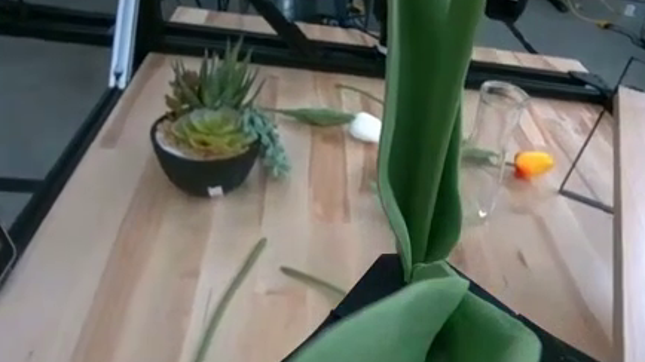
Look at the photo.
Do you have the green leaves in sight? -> yes
